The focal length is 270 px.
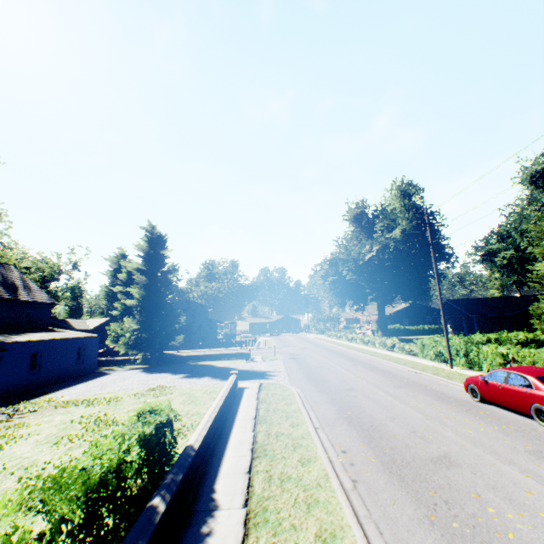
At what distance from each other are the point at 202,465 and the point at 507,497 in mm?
7045

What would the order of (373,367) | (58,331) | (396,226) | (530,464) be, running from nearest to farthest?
(530,464) → (373,367) → (58,331) → (396,226)

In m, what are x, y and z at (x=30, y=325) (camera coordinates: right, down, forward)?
(-24.55, 5.39, 27.61)

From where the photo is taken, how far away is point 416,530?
16.2 ft

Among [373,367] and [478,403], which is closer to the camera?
[478,403]

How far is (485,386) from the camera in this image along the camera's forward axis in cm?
1130

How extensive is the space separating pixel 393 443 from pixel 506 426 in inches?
168

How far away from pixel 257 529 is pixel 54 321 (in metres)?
61.5

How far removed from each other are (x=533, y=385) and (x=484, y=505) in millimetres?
6251

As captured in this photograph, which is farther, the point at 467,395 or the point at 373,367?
the point at 373,367

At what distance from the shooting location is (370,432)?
9.29 m

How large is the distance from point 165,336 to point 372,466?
2623cm

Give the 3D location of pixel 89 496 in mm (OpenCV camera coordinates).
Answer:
(-2643, 3259, 3943)

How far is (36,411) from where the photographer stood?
13742 millimetres

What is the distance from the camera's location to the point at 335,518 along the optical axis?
17.0ft

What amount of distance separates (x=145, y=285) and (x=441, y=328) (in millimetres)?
53693

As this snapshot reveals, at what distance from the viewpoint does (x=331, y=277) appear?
43.0 m

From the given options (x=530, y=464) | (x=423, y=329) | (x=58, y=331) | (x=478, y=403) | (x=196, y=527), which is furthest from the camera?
(x=423, y=329)

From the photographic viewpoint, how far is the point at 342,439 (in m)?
8.88

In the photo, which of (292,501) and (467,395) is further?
(467,395)

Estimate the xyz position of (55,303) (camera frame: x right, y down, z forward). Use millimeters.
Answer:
(-22331, 3290, 28078)

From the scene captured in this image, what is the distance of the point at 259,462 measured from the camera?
24.3 ft

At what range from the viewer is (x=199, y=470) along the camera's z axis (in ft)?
23.4
